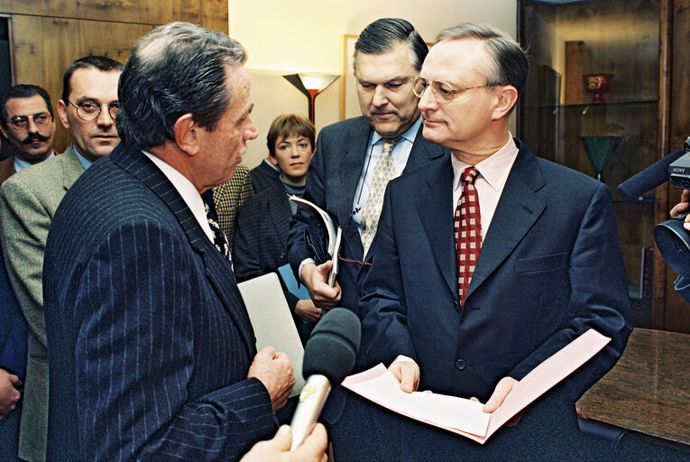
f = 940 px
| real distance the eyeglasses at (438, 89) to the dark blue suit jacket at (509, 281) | 0.35m. |
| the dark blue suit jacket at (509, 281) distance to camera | 1.50m. |
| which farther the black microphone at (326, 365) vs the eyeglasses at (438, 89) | The eyeglasses. |
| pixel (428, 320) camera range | 1.55m. |
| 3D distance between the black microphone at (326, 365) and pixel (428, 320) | 0.51m. |
